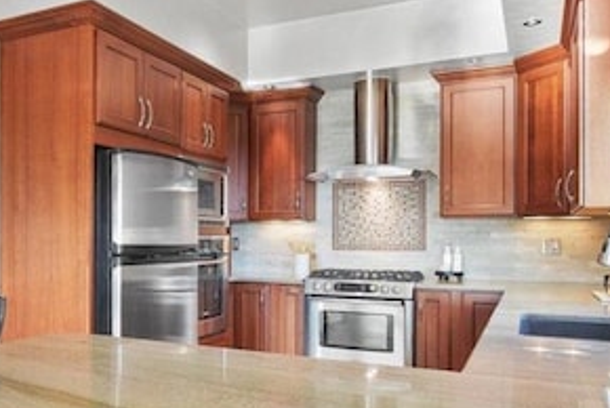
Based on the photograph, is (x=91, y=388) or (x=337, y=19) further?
(x=337, y=19)

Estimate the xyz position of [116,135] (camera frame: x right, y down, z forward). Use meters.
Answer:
(-1.00, -0.37, 3.19)

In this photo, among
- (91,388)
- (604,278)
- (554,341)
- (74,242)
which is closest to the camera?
(91,388)

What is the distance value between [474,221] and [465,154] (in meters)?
0.57

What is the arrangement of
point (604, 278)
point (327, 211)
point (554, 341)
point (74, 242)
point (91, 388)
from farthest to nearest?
point (327, 211) > point (604, 278) > point (74, 242) > point (554, 341) > point (91, 388)

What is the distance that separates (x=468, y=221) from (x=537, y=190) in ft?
2.93

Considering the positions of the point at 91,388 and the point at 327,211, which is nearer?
the point at 91,388

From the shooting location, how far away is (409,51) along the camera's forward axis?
463cm

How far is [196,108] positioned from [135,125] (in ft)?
2.78

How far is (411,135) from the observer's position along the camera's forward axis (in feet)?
17.1

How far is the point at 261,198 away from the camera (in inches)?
202

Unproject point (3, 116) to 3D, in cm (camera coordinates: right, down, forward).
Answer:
(-163, -48, 314)

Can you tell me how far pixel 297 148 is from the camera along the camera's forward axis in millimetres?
5084

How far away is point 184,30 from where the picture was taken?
396cm

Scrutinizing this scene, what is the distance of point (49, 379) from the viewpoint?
3.88 feet

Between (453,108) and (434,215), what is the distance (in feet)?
2.78

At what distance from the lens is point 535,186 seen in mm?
4231

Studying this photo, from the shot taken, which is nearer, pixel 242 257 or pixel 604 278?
pixel 604 278

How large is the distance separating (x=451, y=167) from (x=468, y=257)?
72 cm

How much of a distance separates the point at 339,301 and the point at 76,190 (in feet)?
7.45

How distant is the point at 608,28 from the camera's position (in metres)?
2.83

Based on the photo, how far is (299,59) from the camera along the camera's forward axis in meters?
4.92

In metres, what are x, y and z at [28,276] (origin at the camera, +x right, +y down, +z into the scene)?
(-1.44, 0.38, 3.03)
